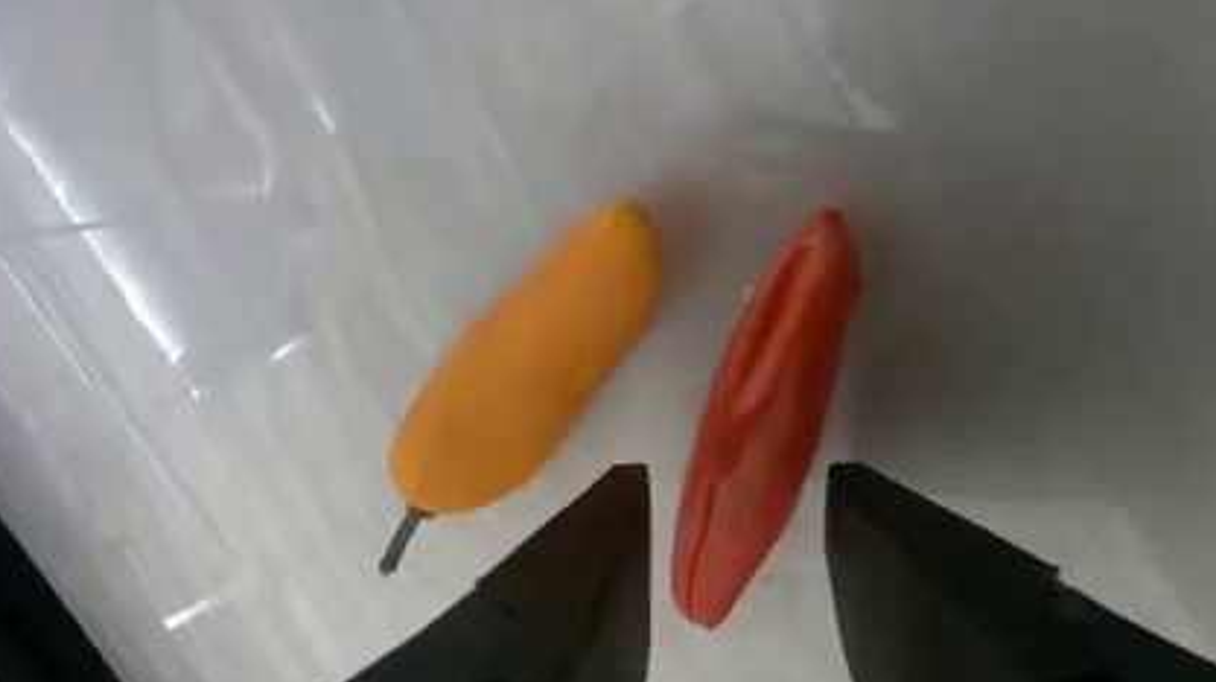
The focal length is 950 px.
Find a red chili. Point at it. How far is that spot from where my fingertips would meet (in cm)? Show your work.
Where the fingertips would meet: pixel (757, 507), depth ≈ 11.0 cm
Red chili: pixel (765, 418), depth ≈ 10.2 cm
Ahead = object depth - fingertip depth = 10.2 - 11.0 = -0.8 cm
Right of the fingertips ≈ 0.0 cm
Down from the fingertips ≈ -1.1 cm
Straight-line distance = sqrt(ahead^2 + right^2 + down^2) = sqrt((-0.8)^2 + 0.0^2 + (-1.1)^2) = 1.4 cm
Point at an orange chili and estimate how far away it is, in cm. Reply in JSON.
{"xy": [523, 357], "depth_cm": 11.4}
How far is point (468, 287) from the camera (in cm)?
12.5
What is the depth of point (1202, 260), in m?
0.09
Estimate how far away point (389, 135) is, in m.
0.12
